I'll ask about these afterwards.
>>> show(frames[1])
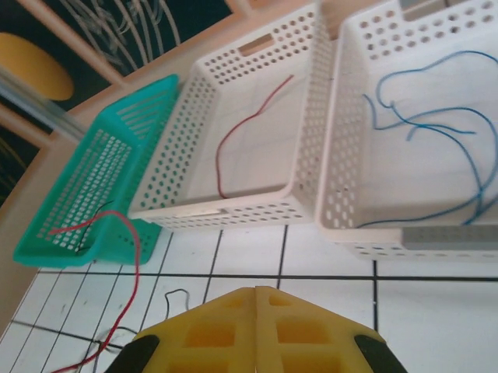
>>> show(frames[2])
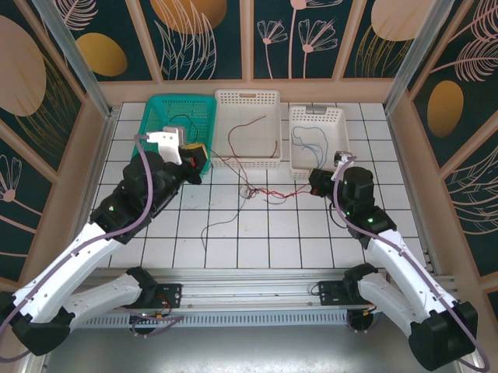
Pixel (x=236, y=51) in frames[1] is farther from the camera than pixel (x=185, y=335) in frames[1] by 18.5 inches.
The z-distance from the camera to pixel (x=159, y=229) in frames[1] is 19.3 inches.
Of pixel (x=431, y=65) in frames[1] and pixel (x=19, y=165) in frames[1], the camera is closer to pixel (x=431, y=65) in frames[1].
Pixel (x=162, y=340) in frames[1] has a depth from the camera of 2.5 inches.
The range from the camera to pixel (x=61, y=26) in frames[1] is 23.3 inches.
